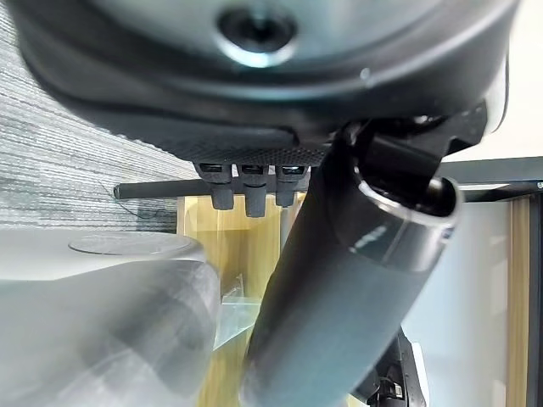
**Question:** Give an estimate of the distance between the spot at pixel x=194, y=84 and the spot at pixel x=355, y=324.
[1] 16.6 cm [2] 8.0 cm [3] 11.6 cm [4] 5.6 cm
**Answer:** [2] 8.0 cm

**Question:** The spot at pixel x=508, y=367 and the spot at pixel x=64, y=388: which one is nearer to the camera?
[1] the spot at pixel x=64, y=388 [2] the spot at pixel x=508, y=367
**Answer:** [1] the spot at pixel x=64, y=388

**Question:** distance the spot at pixel x=64, y=388 and the spot at pixel x=373, y=260
[1] 6.1 cm [2] 10.9 cm
**Answer:** [2] 10.9 cm

**Question:** what is distance between the spot at pixel x=508, y=367 and the spot at pixel x=304, y=376
[1] 110.6 cm [2] 37.1 cm [3] 76.9 cm [4] 53.4 cm
**Answer:** [4] 53.4 cm

**Question:** Is the spot at pixel x=373, y=260 less than 10 cm out from the lens?
[1] No [2] Yes
**Answer:** [2] Yes

**Question:** distance from camera to the spot at pixel x=194, y=84?
[1] 4.4 cm [2] 6.3 cm
**Answer:** [2] 6.3 cm

**Question:** Find the depth of the spot at pixel x=304, y=376.
[1] 41.6 cm [2] 19.7 cm [3] 9.4 cm [4] 87.7 cm
**Answer:** [3] 9.4 cm

**Question:** Judge whether the spot at pixel x=355, y=324 lies more than 10 cm away from the camera.
[1] Yes [2] No
**Answer:** [2] No

